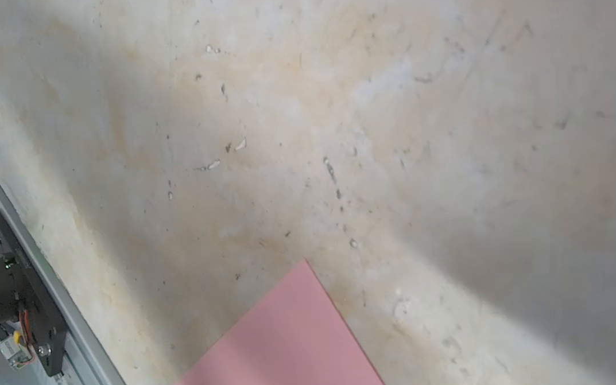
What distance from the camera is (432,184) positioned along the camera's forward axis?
13.2 centimetres

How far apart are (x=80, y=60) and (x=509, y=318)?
30.1 centimetres

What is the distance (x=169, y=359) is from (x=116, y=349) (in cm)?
7.6

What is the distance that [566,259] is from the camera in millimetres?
113

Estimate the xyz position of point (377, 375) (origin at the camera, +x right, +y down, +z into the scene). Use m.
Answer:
(0.026, 0.067, 0.151)

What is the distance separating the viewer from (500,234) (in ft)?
0.401

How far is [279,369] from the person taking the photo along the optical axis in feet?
0.595

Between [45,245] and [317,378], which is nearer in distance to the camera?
[317,378]

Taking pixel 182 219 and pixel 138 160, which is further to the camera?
pixel 138 160

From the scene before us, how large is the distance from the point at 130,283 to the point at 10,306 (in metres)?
0.207

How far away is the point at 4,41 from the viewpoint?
0.362m

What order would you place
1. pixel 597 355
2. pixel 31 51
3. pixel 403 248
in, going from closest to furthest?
pixel 597 355 < pixel 403 248 < pixel 31 51

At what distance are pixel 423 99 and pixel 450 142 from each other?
0.016 metres

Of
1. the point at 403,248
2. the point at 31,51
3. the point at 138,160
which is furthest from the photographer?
the point at 31,51

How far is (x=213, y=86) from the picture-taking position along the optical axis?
19.1 centimetres

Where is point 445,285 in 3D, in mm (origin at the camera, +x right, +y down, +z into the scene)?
(45, 29, 133)

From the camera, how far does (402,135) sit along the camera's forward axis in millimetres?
137

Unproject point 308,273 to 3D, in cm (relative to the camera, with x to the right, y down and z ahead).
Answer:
(-0.1, 3.3, 16.6)

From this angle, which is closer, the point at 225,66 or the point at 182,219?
the point at 225,66

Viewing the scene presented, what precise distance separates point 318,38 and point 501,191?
0.271ft

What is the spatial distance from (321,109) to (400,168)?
0.039 metres

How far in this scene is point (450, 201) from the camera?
0.130m

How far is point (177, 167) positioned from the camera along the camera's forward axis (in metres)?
0.215
